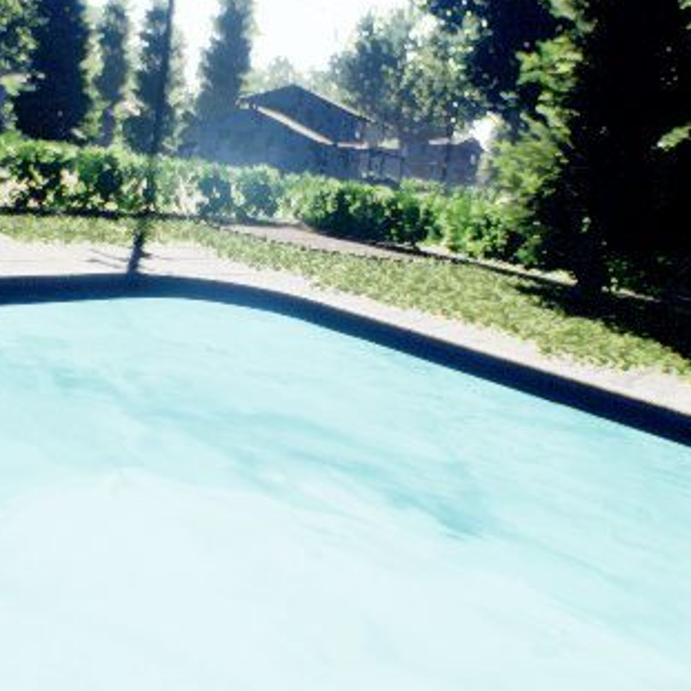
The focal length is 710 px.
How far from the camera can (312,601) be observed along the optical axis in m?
8.61

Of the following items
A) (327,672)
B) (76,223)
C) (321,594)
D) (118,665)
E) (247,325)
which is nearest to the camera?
(118,665)

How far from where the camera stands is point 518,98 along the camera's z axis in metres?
36.8

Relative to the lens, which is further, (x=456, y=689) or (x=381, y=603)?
(x=381, y=603)

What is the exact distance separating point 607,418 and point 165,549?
5663mm

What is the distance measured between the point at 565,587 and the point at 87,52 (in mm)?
44678

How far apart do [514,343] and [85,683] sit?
7.31 meters

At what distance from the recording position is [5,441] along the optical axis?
10197 mm

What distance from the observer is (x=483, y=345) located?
33.9 ft

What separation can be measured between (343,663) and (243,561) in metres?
2.04

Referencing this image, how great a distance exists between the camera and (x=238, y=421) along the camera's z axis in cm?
1250

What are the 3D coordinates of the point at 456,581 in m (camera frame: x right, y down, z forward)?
(1.31, 2.90, 9.66)

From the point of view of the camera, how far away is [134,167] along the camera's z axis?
1956 cm

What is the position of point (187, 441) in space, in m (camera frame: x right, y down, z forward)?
(-2.84, 1.66, 12.57)

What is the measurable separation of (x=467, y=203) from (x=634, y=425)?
43.4 feet

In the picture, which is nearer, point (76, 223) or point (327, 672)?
point (327, 672)

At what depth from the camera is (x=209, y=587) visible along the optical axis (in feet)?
27.8

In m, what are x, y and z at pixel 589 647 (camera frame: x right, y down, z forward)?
(2.59, 3.26, 8.77)

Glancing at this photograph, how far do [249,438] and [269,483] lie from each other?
1.17 meters

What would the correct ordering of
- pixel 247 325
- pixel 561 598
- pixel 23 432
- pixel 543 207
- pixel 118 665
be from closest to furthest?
1. pixel 118 665
2. pixel 561 598
3. pixel 23 432
4. pixel 247 325
5. pixel 543 207

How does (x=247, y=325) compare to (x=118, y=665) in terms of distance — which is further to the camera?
(x=247, y=325)

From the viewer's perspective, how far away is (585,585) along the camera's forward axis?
971 cm

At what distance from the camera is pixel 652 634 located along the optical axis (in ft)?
30.5
